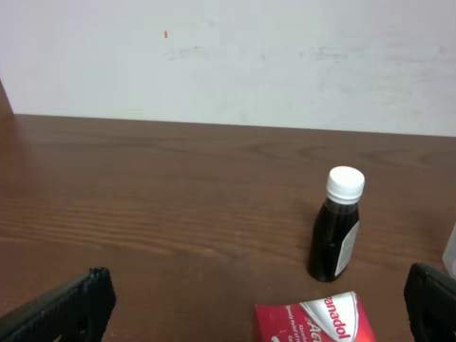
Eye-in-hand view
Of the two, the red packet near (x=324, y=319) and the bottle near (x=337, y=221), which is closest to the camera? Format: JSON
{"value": "red packet"}
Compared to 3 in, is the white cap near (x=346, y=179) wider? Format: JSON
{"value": false}
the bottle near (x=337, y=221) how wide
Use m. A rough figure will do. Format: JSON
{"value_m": 0.04}
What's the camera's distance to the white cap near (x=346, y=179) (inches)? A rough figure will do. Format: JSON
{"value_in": 10}
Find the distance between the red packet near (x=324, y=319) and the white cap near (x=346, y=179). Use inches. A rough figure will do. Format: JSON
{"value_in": 4}
